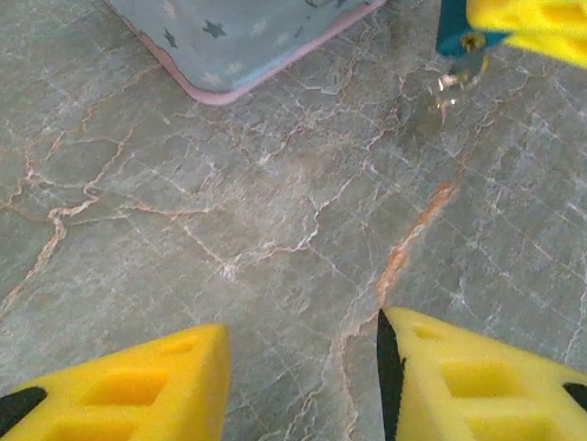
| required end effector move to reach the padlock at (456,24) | Right: 0.046 m; up: 0.048 m; forward: 0.077 m |
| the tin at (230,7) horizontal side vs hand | Left |
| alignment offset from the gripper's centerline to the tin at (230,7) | Left: 0.019 m; up: 0.056 m |
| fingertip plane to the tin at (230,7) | 0.055 m |
